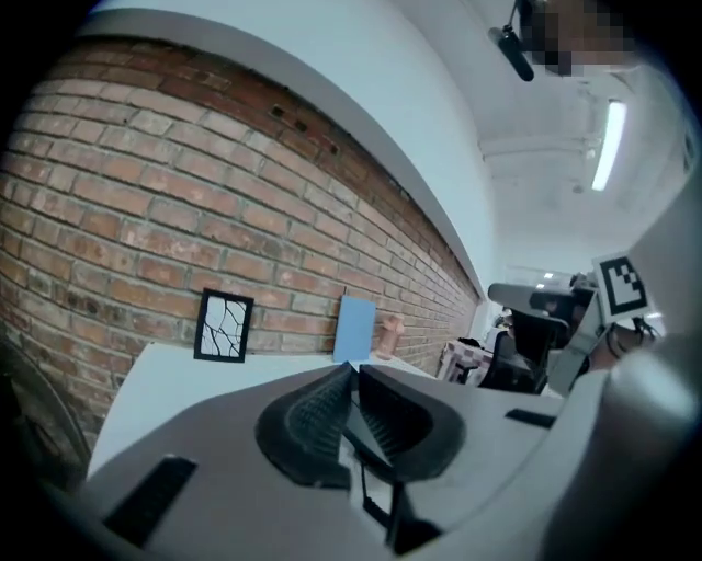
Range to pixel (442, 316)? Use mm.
Close to 1169 mm.

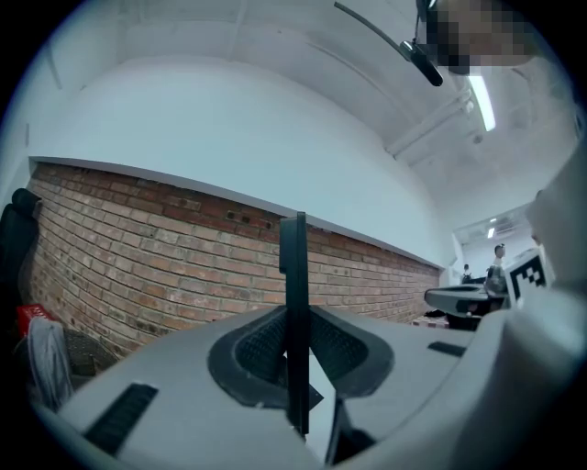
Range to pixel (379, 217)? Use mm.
Close to 912 mm.

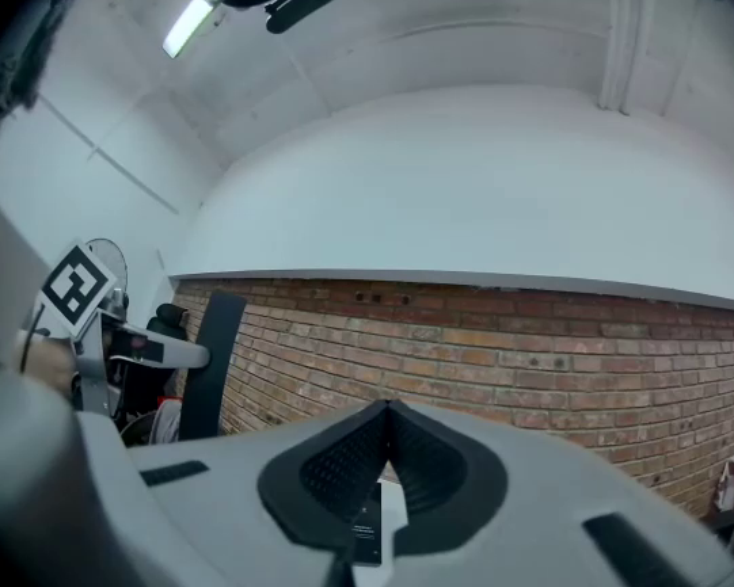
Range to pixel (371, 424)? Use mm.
Close to 85 mm.

